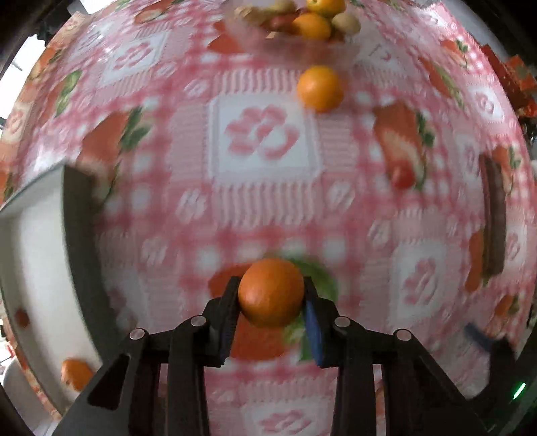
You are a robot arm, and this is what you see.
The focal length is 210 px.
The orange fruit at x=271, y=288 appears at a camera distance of 9.0 cm.
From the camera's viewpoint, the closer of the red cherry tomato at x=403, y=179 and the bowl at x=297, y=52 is the bowl.
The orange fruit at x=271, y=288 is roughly 3.1 cm across.
